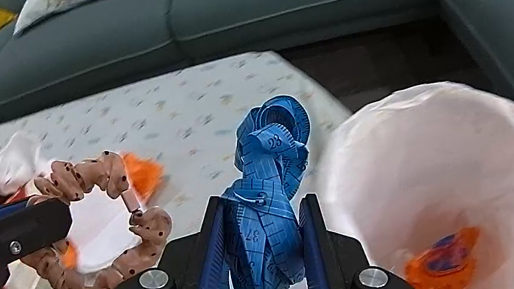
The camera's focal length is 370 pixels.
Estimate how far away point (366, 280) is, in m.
0.077
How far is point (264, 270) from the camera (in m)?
0.106
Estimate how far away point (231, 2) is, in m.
0.854
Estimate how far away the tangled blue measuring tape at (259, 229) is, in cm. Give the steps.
Actual size ≈ 2.1 cm
Edges: (225, 207), (292, 210)
Apparent size = √((292 − 225)² + (210 − 207)²) = 67 px
Depth = focal length × actual size ÷ apparent size = 370 × 2.1 ÷ 67 = 11.6 cm
